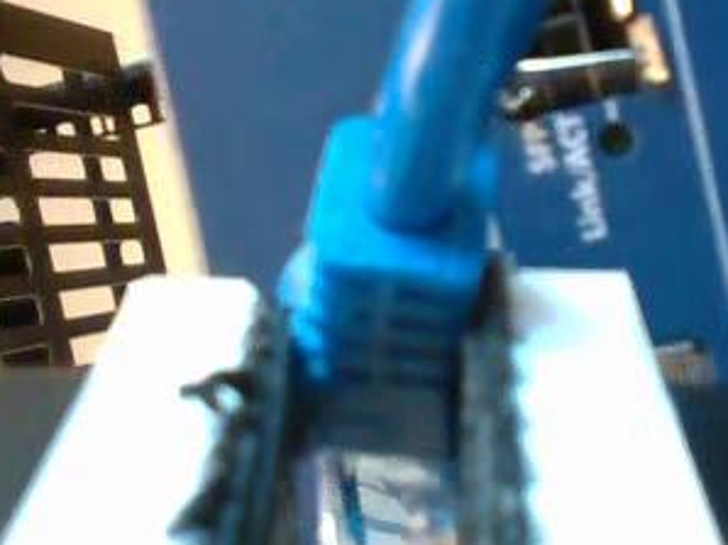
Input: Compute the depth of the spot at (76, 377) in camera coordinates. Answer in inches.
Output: 3.5
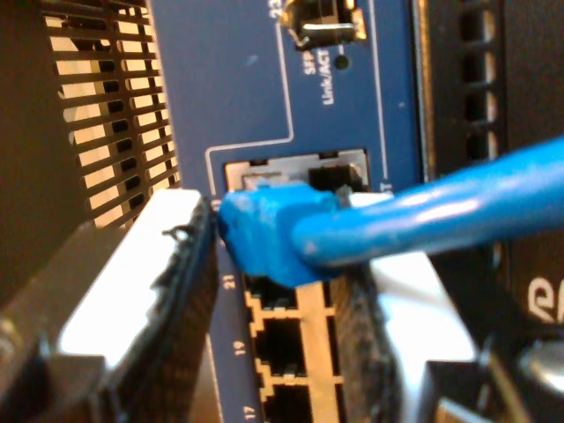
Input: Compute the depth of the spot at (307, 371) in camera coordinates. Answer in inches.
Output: 4.2
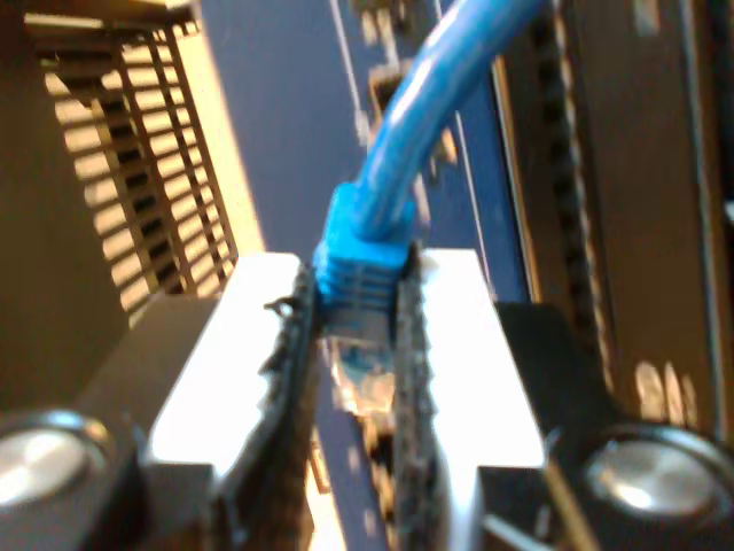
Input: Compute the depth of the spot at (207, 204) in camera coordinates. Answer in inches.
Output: 20.3
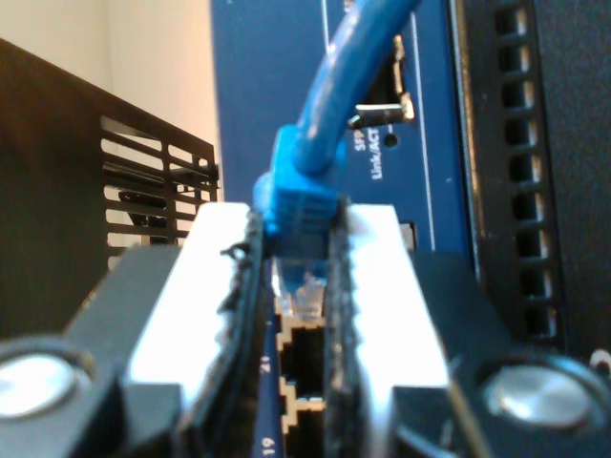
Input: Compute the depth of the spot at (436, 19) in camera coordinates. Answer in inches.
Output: 4.0
